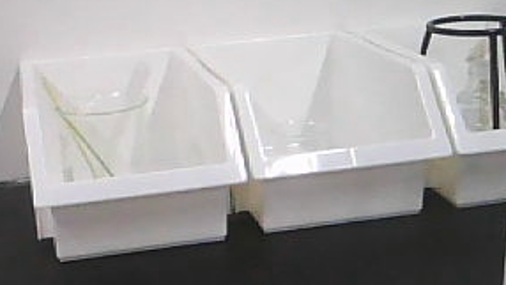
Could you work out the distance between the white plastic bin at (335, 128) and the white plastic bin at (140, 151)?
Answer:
0.197 m
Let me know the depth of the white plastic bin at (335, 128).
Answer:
0.832 m
